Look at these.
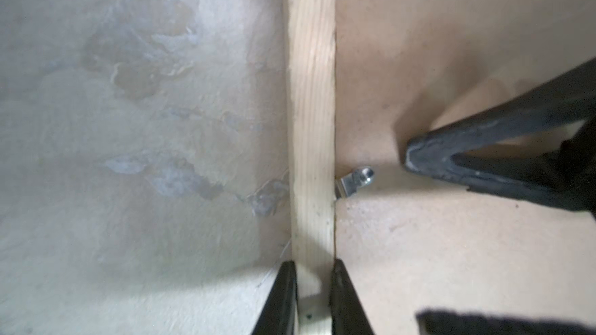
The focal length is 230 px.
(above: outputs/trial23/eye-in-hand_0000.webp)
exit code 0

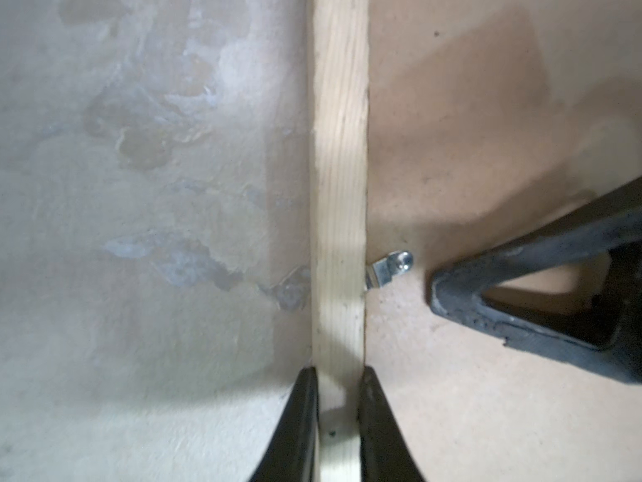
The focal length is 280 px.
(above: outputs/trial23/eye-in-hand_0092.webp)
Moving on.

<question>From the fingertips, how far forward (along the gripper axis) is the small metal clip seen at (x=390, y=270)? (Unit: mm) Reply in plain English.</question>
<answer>19mm from the fingertips.</answer>
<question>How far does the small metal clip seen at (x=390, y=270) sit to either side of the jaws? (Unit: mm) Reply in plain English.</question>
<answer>Best guess: 20mm to the right.</answer>
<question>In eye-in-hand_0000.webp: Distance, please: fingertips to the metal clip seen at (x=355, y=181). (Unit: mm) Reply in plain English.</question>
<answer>It measures 41mm.</answer>
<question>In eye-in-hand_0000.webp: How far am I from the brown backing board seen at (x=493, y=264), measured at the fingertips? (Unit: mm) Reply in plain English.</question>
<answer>I'd put it at 100mm.</answer>
